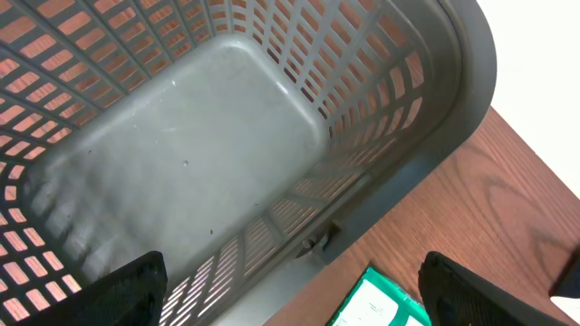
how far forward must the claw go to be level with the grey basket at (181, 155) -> 29 centimeters
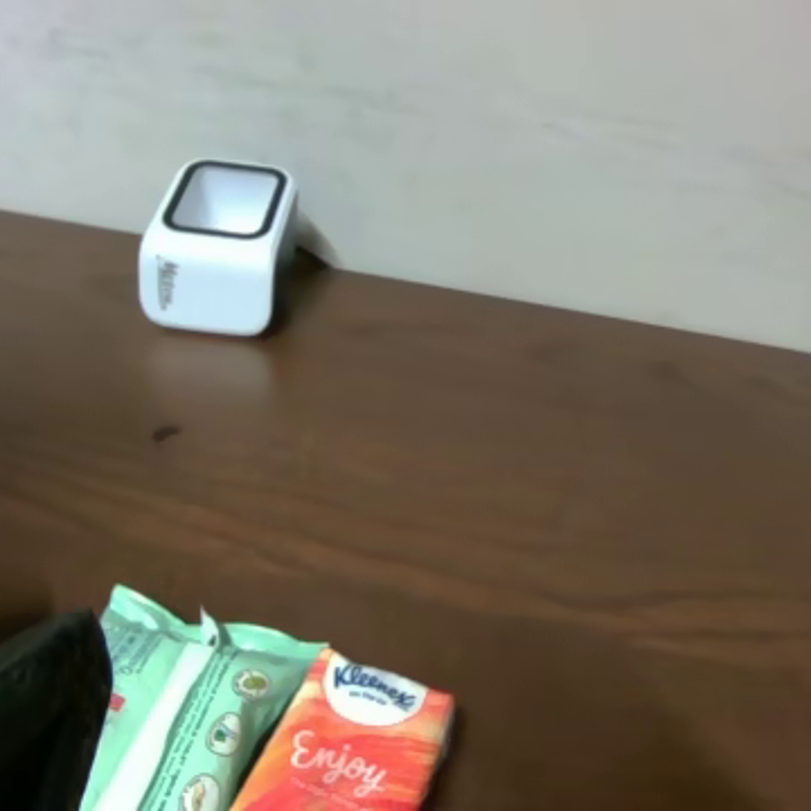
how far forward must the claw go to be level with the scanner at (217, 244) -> 40 centimeters
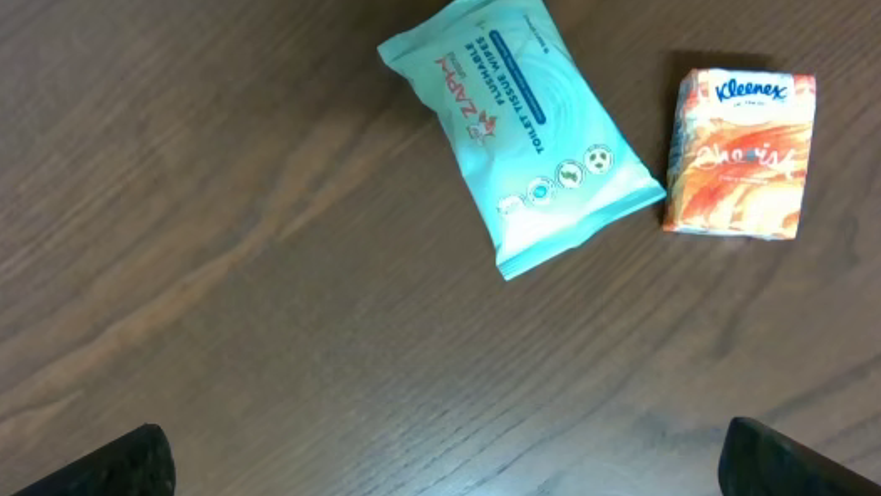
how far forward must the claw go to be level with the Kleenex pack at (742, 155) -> 17 centimeters
